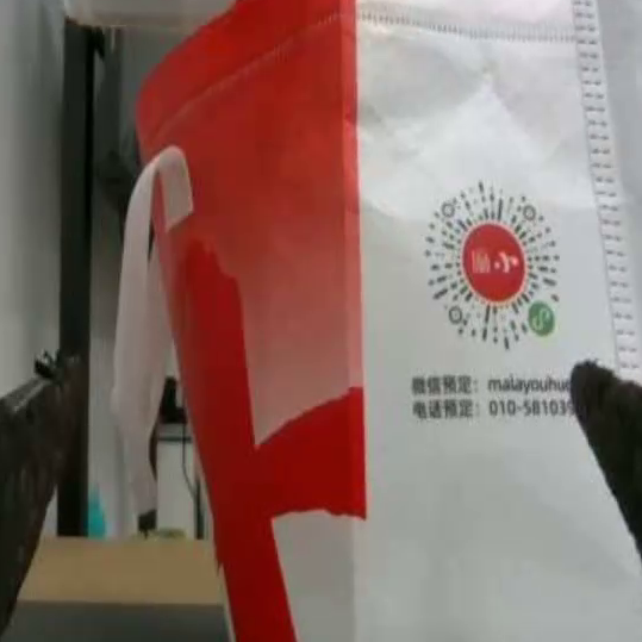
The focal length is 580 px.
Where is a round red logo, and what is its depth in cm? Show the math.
Position in the image: (494, 263)
Edges: (463, 270), (525, 255)
Size in the image = √((525 - 463)² + (270 - 255)²) = 64 px
Actual size ≈ 2.2 cm
Distance from the camera = focal length · actual size / size in the image = 580 · 2.2 / 64 = 19.9 cm
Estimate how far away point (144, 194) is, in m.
0.262
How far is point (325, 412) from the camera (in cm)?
20.5
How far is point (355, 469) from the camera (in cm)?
19.8
